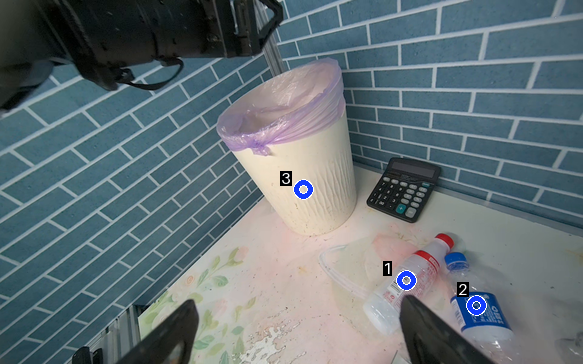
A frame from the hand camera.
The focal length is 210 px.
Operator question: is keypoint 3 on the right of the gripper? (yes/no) Yes.
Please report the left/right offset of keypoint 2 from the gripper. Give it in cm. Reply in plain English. Probably 25.1 centimetres right.
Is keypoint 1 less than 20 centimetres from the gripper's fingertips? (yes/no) No.
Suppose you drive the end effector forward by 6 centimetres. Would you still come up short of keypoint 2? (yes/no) Yes.
